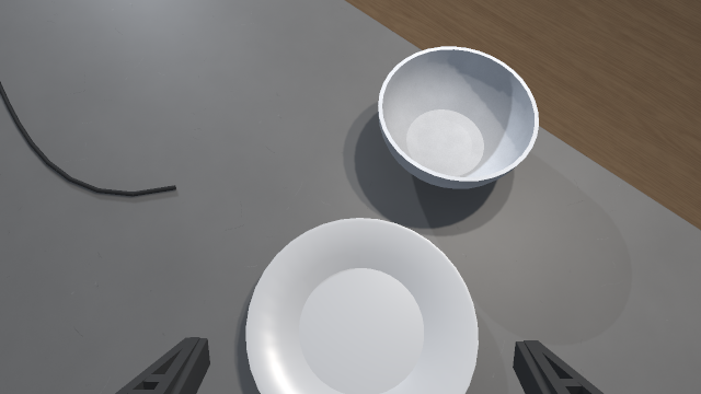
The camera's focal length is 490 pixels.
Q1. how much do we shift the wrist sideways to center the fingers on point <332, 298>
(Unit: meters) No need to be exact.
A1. The lateral offset of point <332, 298> from the gripper fingertips is 0.02 m left.

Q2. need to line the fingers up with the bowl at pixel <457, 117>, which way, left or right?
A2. Aligning the TCP with the bowl at pixel <457, 117> requires a shift to the right.

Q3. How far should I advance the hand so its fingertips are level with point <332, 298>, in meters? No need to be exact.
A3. Depth-wise, along the approach, point <332, 298> lies in front of the fingers by 0.19 m.

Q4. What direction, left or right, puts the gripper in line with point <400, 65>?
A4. For alignment with point <400, 65>, the direction of travel is right.

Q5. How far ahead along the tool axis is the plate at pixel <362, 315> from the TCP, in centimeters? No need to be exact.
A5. The axial distance from the jaws to the plate at pixel <362, 315> is 18 cm.

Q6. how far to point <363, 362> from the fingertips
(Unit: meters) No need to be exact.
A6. Point <363, 362> is located 0.20 m from the end effector's fingertips.

